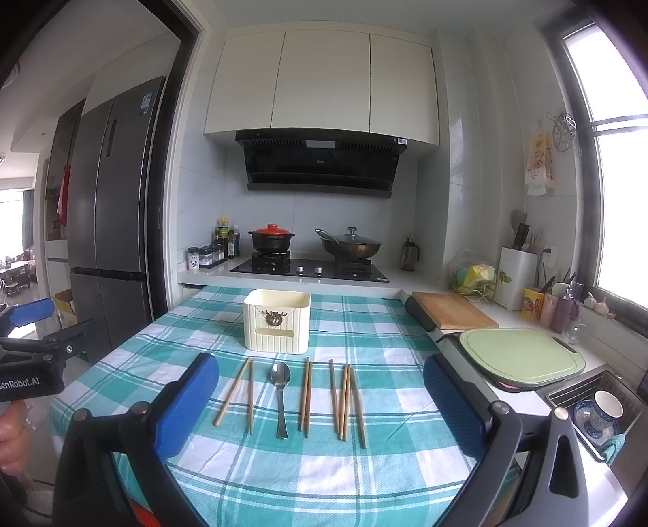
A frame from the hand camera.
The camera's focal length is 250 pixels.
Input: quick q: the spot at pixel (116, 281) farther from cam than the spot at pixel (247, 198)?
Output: Nope.
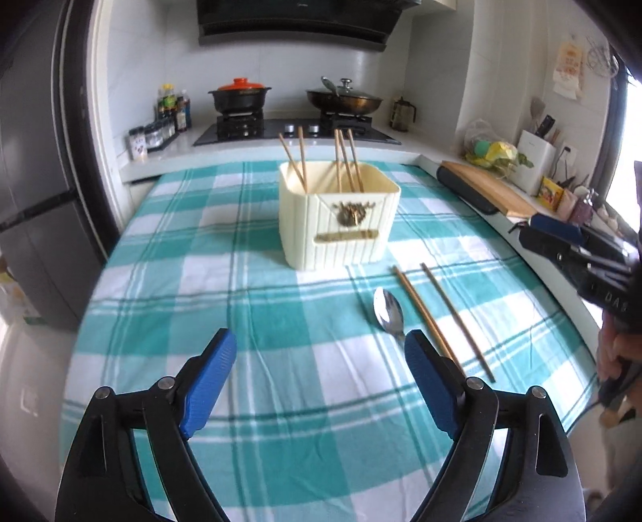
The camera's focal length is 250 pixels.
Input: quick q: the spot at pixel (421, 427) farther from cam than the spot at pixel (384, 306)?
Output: Nope.
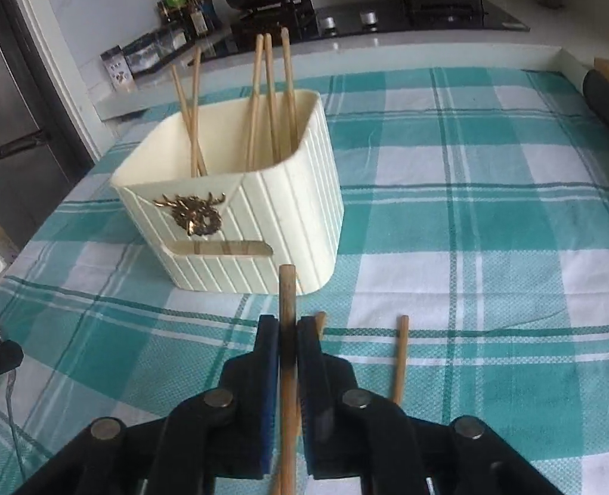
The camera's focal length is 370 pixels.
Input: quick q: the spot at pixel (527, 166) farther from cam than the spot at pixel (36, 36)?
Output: Nope.
